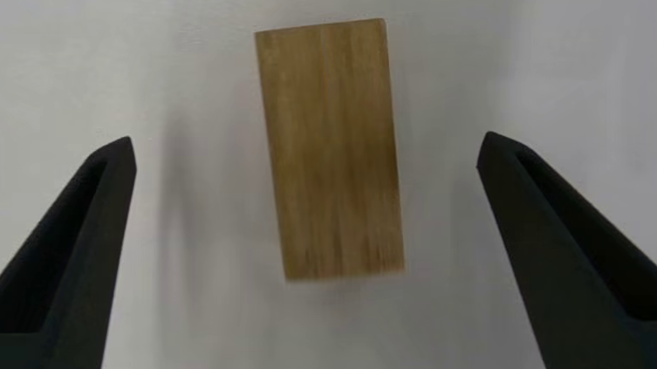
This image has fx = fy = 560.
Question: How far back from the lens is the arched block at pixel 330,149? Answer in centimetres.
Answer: 12.3

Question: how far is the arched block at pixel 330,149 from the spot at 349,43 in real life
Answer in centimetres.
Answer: 2.3

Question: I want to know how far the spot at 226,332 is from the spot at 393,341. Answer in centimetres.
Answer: 5.0

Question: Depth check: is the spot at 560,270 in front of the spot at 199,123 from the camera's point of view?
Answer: Yes.

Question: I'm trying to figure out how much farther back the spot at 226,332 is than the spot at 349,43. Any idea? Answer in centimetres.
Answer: 4.9

